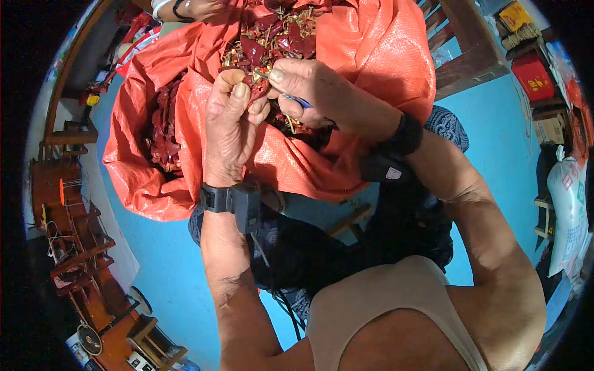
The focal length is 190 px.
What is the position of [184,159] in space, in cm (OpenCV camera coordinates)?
(-24.3, -5.7, 30.0)

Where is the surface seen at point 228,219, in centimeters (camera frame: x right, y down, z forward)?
(-11.6, 4.2, 24.3)

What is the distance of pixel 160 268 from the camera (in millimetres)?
311

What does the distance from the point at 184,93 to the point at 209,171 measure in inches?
9.72

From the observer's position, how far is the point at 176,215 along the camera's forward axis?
307mm

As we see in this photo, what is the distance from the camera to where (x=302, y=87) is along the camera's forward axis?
157 millimetres

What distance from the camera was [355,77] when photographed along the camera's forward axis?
20.7 cm

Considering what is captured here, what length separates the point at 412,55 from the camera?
0.530 ft

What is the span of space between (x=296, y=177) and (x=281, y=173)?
1.15 inches

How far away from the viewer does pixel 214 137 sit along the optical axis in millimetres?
180

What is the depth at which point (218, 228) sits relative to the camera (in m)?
0.237

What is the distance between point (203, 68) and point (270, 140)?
21.5 centimetres

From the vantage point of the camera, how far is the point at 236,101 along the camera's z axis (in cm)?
17.0

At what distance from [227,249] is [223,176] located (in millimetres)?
107

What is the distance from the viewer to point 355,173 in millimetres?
257

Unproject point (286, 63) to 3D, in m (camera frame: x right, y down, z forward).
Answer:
(-0.026, -0.129, 0.162)
